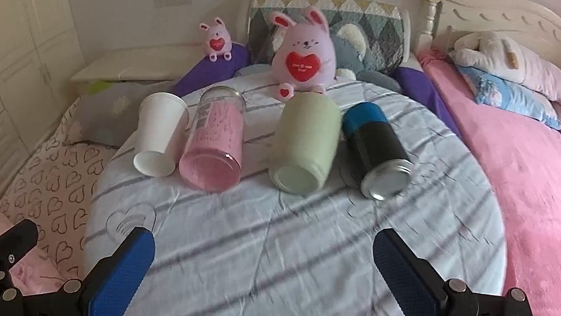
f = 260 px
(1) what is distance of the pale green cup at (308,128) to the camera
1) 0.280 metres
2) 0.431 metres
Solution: 1)
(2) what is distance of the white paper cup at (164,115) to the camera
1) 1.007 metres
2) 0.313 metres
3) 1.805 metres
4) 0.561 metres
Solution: 2)
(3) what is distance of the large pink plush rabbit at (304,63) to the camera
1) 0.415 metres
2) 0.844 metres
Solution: 1)
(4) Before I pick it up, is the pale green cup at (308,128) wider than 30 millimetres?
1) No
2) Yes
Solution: 2)
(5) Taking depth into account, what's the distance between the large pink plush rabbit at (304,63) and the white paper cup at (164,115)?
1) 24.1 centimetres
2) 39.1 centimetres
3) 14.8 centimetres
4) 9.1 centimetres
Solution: 1)
